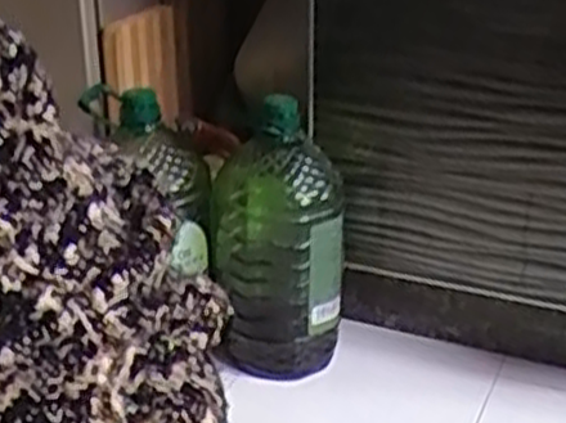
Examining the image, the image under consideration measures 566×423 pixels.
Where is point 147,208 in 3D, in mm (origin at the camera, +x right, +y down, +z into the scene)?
(-43, -1, 299)

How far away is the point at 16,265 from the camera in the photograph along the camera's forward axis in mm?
258

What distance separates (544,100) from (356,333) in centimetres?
40.5

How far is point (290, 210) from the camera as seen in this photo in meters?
1.10

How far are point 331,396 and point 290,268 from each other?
0.19 metres

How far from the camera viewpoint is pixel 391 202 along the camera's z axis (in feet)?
3.83

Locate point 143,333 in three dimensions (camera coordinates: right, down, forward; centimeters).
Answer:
(-3.9, 3.4, 26.7)

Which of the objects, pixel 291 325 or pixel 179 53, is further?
pixel 179 53

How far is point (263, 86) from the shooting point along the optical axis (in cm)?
131.3

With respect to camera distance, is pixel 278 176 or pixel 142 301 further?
pixel 278 176

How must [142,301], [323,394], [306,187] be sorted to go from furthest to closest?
[323,394] > [306,187] > [142,301]

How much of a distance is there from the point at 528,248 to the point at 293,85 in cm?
35.7

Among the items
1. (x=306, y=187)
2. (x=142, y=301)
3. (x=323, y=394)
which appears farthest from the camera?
(x=323, y=394)

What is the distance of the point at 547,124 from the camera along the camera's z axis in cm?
109.7

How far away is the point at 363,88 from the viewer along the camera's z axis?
3.745ft

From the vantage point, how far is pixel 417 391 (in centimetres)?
118.3

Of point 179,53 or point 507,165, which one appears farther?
point 179,53

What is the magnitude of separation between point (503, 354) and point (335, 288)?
25.3 cm

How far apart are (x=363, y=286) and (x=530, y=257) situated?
22.8 centimetres

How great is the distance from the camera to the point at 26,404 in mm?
247

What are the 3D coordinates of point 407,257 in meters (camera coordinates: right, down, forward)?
(0.157, 0.059, 1.207)

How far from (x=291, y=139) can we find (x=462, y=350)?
390 millimetres

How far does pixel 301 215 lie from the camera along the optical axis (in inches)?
42.73
